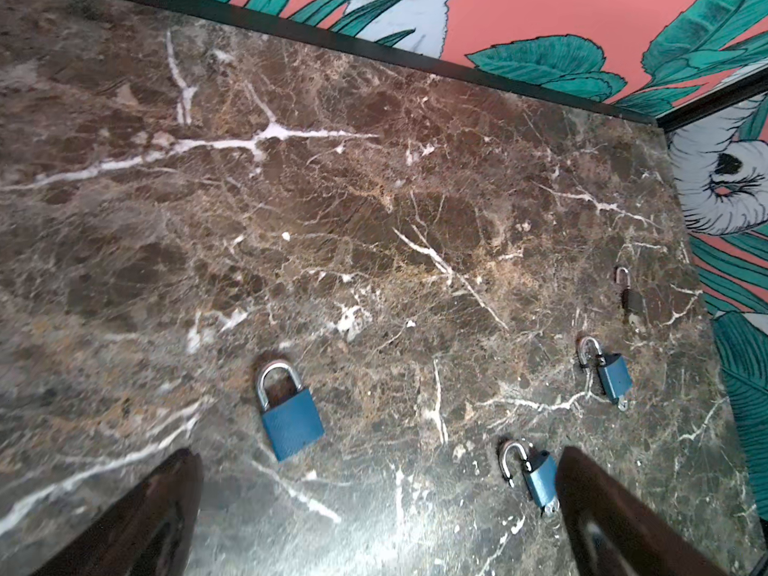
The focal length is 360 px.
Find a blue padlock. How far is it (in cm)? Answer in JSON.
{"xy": [294, 427], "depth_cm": 25.7}
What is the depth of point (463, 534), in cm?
32.4
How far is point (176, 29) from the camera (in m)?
0.276
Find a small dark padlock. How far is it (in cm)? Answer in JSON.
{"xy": [612, 368], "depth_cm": 45.2}
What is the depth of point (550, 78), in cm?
53.7
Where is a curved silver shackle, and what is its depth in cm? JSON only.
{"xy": [276, 363], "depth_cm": 26.3}
